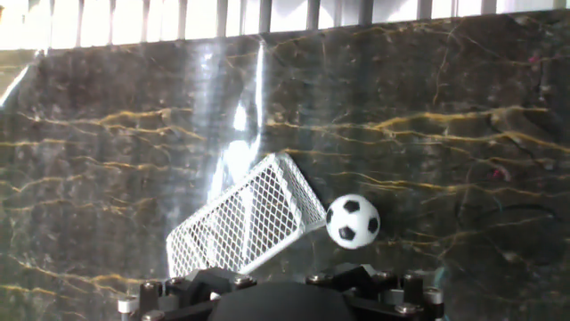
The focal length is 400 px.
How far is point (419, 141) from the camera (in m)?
0.274
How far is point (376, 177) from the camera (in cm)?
28.4
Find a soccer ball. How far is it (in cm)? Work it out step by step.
Position in the image: (353, 218)
Edge pixels: (343, 196), (362, 246)
Size in the image = √((362 − 343)² + (246 − 196)²) = 53 px
Physical size ≈ 3.4 cm
Distance = focal length × physical size / size in the image = 400 × 3.4 / 53 = 25.7 cm
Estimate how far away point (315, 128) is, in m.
0.302
